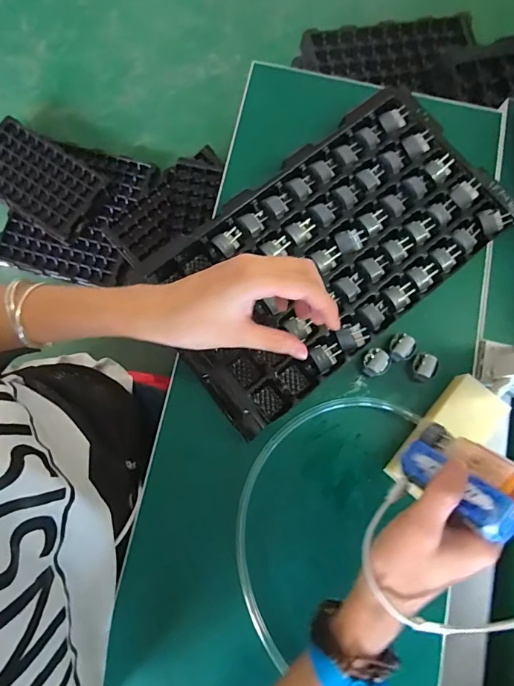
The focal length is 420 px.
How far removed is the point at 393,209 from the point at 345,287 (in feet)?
0.328

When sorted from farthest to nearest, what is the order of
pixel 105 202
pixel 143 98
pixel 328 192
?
pixel 143 98 → pixel 105 202 → pixel 328 192

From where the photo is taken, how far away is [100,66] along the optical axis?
1.369 m

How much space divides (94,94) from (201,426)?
136.3 centimetres

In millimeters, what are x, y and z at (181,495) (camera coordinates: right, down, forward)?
(-76, 153, 426)

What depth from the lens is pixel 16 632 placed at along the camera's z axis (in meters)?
0.222

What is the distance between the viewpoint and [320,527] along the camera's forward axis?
405 millimetres

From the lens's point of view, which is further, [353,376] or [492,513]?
[353,376]

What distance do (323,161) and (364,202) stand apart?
0.062m

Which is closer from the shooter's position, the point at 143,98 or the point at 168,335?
the point at 168,335

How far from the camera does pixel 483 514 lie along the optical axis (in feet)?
0.867

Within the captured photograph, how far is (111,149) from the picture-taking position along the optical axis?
125.4 centimetres

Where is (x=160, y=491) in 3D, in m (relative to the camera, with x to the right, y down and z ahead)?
(-0.098, 0.149, 0.426)

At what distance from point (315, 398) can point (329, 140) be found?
26.7 cm

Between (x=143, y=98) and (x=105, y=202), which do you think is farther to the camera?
(x=143, y=98)

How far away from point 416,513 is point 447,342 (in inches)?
8.51

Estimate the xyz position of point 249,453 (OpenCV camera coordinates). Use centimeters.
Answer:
(-0.8, 11.0, 42.4)

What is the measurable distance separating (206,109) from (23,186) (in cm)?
59.5

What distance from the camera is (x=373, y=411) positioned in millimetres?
417

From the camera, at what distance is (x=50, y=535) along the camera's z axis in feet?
0.918

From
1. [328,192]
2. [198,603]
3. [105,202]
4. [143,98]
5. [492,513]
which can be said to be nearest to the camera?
[492,513]

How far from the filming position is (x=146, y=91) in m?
1.317

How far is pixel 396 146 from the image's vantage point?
44.3 centimetres
